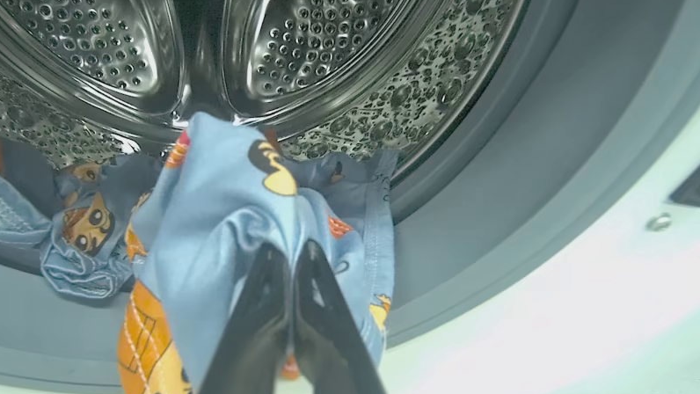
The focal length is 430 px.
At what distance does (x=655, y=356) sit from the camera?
10.11 inches

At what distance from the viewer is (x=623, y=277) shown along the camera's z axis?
218 mm

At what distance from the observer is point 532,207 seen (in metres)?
0.171

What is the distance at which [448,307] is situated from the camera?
21.8 centimetres

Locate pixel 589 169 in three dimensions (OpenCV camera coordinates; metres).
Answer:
(0.082, -0.009, 0.158)

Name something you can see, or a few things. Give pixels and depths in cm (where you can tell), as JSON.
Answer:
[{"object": "steel drum", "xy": [307, 12]}, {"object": "grey gasket", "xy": [500, 186], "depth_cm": 18.3}]

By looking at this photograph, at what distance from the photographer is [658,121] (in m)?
0.152

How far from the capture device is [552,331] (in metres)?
0.238

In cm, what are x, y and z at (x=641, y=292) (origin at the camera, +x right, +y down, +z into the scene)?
(13.8, 4.6, 21.8)

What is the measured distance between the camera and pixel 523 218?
6.84 inches

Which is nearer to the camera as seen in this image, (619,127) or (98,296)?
(619,127)

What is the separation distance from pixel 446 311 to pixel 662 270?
0.324 ft

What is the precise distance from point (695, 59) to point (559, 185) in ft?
0.174

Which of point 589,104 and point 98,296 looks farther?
point 98,296

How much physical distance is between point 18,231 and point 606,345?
0.317m

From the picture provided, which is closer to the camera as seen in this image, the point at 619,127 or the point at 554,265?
the point at 619,127

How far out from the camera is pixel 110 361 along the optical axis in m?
0.221

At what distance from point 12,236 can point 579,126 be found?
26.3cm
